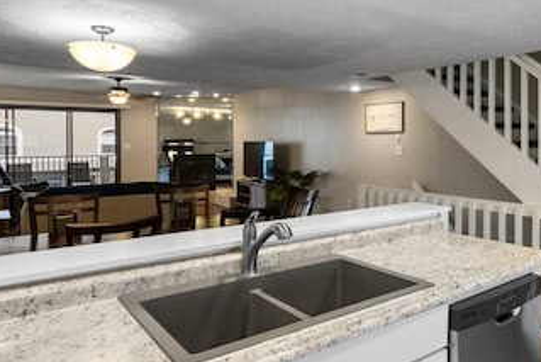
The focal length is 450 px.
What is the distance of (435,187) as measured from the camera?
17.2 ft

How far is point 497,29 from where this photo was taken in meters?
2.51

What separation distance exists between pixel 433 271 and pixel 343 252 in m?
0.41

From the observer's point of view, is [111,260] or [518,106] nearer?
[111,260]

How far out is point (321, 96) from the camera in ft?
22.9

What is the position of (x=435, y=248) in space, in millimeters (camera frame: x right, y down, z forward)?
(739, 301, 1918)

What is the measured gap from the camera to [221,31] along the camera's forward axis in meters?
3.00

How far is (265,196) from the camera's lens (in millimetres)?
7523

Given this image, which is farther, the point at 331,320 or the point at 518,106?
the point at 518,106

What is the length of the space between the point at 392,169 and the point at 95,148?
25.3 ft

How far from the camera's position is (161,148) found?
11.4 m

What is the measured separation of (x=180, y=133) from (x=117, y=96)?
20.0 ft

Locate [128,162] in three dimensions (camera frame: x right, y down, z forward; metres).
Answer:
(-2.86, -0.45, 10.31)

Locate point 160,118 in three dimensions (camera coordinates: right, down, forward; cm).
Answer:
(-247, -154, 1137)

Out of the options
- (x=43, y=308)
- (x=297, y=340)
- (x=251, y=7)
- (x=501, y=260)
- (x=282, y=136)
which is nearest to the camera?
(x=297, y=340)

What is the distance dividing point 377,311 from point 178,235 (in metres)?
0.93

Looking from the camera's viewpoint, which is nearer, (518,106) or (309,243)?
(309,243)

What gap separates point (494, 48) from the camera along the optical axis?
3000 millimetres

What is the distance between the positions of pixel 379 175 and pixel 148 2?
424 centimetres

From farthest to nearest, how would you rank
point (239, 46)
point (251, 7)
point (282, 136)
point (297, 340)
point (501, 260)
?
point (282, 136) → point (239, 46) → point (251, 7) → point (501, 260) → point (297, 340)

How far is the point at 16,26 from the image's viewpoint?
3.15 meters

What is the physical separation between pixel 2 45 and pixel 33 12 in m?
1.18

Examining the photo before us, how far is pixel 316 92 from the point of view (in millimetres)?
7075
